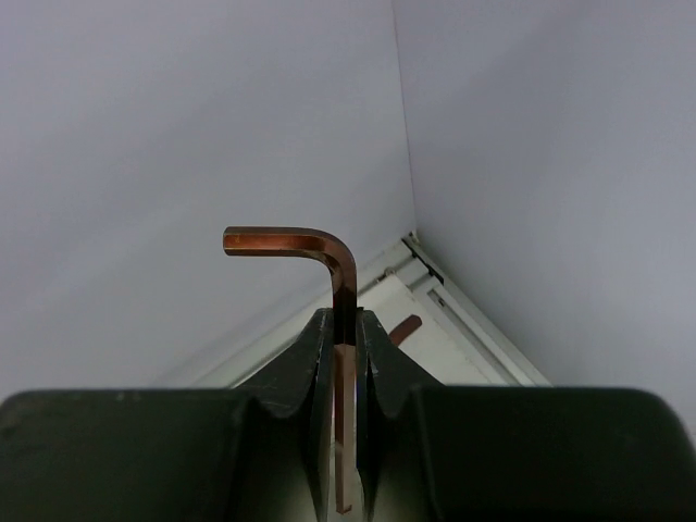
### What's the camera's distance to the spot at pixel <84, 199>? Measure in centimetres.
25.1

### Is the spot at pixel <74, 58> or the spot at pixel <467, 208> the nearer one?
spot at pixel <74, 58>

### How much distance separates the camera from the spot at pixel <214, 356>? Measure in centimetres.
44.1

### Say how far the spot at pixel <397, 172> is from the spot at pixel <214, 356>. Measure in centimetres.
26.1

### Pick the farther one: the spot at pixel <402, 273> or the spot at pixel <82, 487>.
spot at pixel <402, 273>

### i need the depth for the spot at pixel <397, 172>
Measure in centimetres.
40.2

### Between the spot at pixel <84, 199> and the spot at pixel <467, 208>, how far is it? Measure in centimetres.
27.5

